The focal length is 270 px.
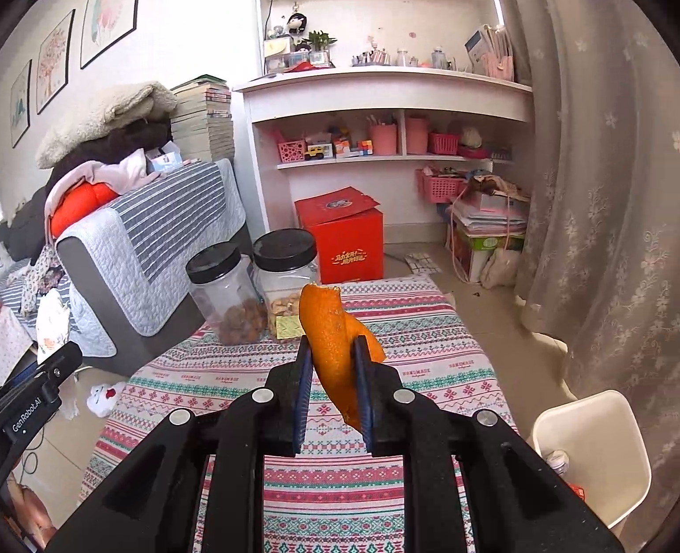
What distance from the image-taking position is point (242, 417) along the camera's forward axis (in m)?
0.064

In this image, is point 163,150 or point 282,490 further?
point 163,150

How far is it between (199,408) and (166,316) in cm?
37.8

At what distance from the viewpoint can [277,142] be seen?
93.4 cm

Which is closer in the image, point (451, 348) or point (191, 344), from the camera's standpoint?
point (451, 348)

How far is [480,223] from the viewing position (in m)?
0.819

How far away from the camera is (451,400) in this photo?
0.316 meters

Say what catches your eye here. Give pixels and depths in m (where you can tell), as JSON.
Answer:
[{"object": "curtain", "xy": [600, 210]}, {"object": "white bin", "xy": [600, 444]}, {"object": "red box", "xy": [349, 237], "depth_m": 0.889}, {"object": "tissue", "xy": [51, 321]}, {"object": "table", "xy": [424, 387]}]

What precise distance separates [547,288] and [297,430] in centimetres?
81.7

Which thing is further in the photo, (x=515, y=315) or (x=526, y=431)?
(x=515, y=315)

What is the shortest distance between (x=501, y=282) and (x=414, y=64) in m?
0.921

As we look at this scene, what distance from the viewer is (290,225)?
3.655 feet

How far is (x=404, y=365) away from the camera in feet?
1.252

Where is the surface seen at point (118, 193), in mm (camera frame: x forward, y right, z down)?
(531, -602, -226)

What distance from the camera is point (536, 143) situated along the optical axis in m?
0.577

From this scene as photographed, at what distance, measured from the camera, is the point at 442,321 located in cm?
44.4

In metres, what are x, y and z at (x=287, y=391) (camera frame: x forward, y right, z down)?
(0.081, -0.017, 0.037)

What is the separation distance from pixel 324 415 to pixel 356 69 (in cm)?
74.2
